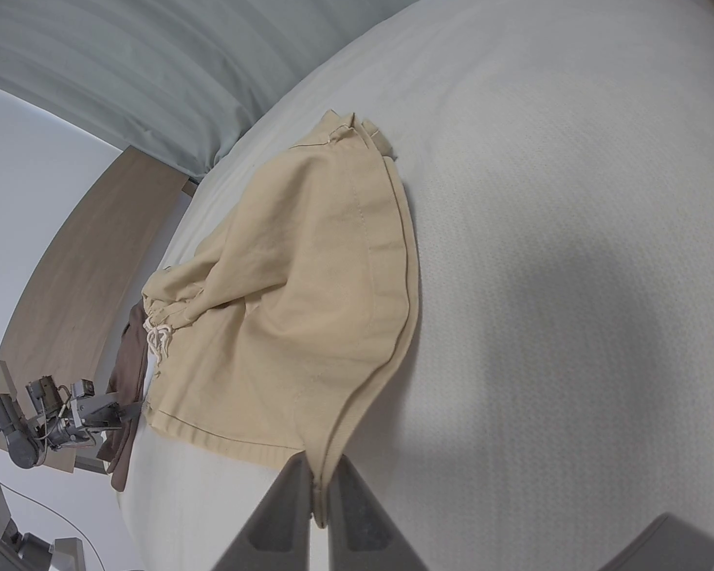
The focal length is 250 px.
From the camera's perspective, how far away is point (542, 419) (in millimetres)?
66

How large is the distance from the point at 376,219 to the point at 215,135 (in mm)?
1353

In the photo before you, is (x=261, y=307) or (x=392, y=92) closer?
(x=261, y=307)

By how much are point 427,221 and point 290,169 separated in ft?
0.27

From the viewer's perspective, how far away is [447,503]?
0.223 feet

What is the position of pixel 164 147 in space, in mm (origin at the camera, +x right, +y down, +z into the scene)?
(-972, -772, 1025)

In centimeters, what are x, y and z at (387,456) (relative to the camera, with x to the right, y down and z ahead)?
(1.5, 7.0, 9.0)

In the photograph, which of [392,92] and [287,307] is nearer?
[287,307]

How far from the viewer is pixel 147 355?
359mm

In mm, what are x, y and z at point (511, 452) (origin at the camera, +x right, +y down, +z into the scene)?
(54, 52, 67)

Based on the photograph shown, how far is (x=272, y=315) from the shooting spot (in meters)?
0.16

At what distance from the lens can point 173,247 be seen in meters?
0.79

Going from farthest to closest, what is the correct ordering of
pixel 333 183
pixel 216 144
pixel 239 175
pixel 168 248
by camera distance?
1. pixel 216 144
2. pixel 168 248
3. pixel 239 175
4. pixel 333 183

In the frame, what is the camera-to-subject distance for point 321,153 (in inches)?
5.33

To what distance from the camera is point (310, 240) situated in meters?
0.14

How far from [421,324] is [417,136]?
0.14 metres

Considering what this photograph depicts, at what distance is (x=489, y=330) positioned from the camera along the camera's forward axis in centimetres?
9.3

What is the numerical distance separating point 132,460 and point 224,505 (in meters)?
0.39

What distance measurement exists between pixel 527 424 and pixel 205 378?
207mm

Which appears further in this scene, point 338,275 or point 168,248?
point 168,248

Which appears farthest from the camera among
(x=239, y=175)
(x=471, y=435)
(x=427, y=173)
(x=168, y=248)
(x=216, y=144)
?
(x=216, y=144)

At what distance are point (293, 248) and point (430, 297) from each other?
0.09 m

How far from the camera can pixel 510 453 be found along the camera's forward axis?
0.07 meters
